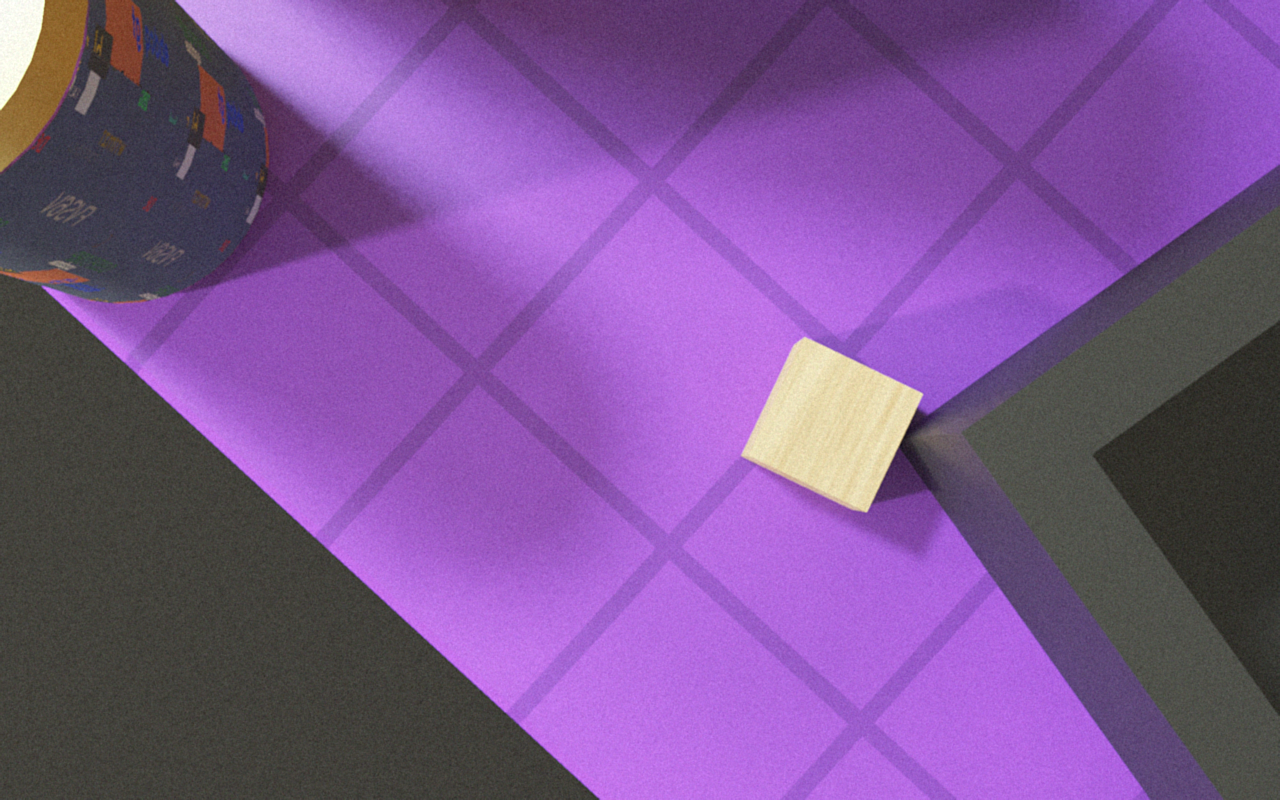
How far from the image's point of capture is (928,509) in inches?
14.70

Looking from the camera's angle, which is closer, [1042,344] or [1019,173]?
[1042,344]

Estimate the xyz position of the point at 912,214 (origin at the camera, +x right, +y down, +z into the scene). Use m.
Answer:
(0.050, -0.034, 0.375)

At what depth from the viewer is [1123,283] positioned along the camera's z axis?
0.36m

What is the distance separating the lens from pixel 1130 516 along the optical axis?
11.76 inches

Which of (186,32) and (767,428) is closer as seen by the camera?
(186,32)

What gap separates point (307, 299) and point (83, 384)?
809 millimetres

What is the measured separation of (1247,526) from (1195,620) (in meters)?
0.08

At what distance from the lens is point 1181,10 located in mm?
377

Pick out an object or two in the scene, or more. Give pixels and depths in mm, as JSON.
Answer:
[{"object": "block", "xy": [831, 425], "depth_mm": 351}]

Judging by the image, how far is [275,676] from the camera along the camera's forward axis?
1.14m

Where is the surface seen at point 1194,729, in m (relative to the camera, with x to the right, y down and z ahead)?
(0.081, 0.048, 0.298)

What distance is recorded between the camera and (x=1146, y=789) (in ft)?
1.21

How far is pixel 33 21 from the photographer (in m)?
0.24

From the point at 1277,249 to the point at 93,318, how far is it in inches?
8.13

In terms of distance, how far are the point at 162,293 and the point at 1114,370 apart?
16.8 centimetres

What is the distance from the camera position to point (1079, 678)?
0.35 meters

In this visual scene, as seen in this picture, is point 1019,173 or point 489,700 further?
point 489,700
